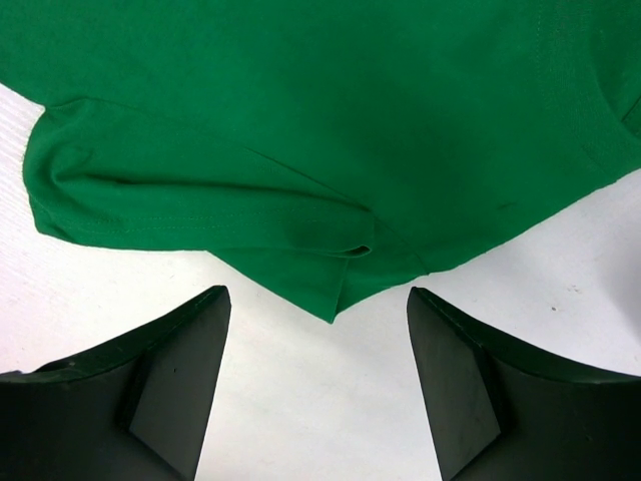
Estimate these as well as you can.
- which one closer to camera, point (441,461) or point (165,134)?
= point (441,461)
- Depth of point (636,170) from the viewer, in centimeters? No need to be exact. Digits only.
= 20
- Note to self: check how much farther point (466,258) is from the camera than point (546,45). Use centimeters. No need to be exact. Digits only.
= 6
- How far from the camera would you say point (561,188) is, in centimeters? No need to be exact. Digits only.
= 20
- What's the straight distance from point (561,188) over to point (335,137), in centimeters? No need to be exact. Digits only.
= 12
